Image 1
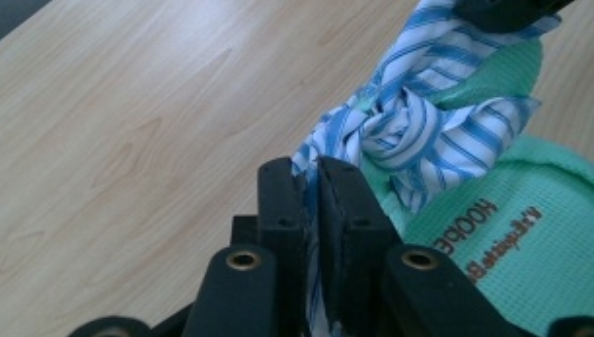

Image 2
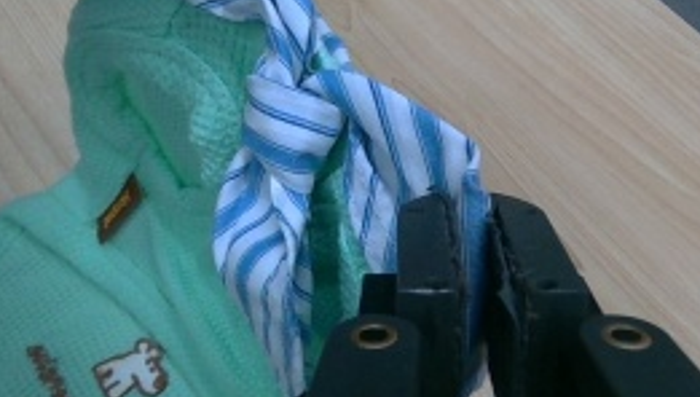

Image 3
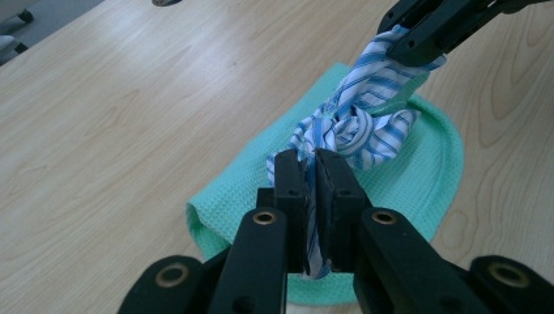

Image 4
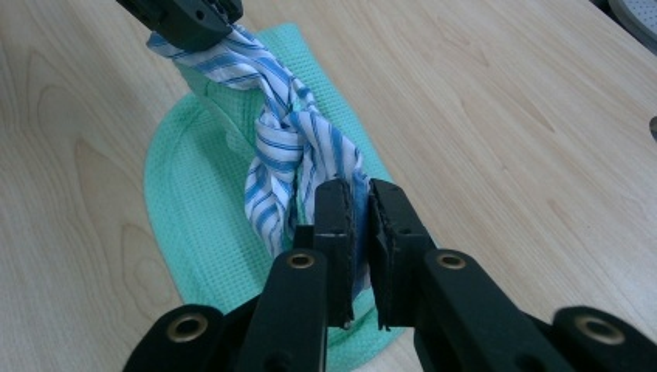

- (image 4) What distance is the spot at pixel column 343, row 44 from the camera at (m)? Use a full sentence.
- The spot at pixel column 343, row 44 lies at roughly 0.250 metres from the camera.
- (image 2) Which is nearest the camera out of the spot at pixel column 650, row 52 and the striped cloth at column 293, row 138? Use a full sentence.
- Between the striped cloth at column 293, row 138 and the spot at pixel column 650, row 52, the nearer to the camera turns out to be the striped cloth at column 293, row 138.
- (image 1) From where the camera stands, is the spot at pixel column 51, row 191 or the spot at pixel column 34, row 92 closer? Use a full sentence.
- In the depth comparison of the spot at pixel column 51, row 191 and the spot at pixel column 34, row 92, the closer one is the spot at pixel column 51, row 191.
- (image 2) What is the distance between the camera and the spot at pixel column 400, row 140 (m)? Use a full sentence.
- The z-distance from the camera to the spot at pixel column 400, row 140 is 0.091 metres.
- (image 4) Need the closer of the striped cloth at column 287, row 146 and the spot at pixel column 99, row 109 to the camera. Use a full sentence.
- Checking the striped cloth at column 287, row 146 against the spot at pixel column 99, row 109, the one with less depth is the striped cloth at column 287, row 146.
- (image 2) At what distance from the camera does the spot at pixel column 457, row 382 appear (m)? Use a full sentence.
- Looking through the camera, the spot at pixel column 457, row 382 is about 0.074 metres away.
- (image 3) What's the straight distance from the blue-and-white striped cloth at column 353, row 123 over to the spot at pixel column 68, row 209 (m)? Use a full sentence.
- distance from the blue-and-white striped cloth at column 353, row 123 to the spot at pixel column 68, row 209 is roughly 0.211 metres
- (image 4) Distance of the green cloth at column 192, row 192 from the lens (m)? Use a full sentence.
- Looking through the camera, the green cloth at column 192, row 192 is about 0.176 metres away.
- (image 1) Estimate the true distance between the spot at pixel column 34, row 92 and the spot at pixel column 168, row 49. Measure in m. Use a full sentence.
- The vector from the spot at pixel column 34, row 92 to the spot at pixel column 168, row 49 has a length of 0.106 metres.
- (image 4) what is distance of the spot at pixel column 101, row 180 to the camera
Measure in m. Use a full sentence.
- The spot at pixel column 101, row 180 sits 0.172 metres from the camera.
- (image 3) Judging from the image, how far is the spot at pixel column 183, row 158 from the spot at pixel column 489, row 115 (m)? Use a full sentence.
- From the spot at pixel column 183, row 158 to the spot at pixel column 489, row 115 it is 0.227 metres.
